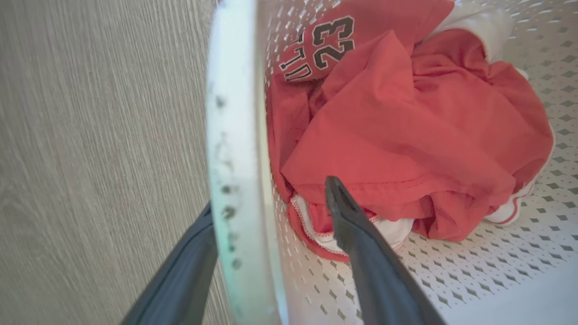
Question: Please report how much more distance separates the camera from point 114,138 than from point 360,170.
Answer: Approximately 3.7 cm.

Question: What's the camera depth reading for point 502,117?
Answer: Approximately 17.5 cm.

Question: Measure how far point 468,228 and point 502,117 are from each other.
Answer: Approximately 9.6 cm.

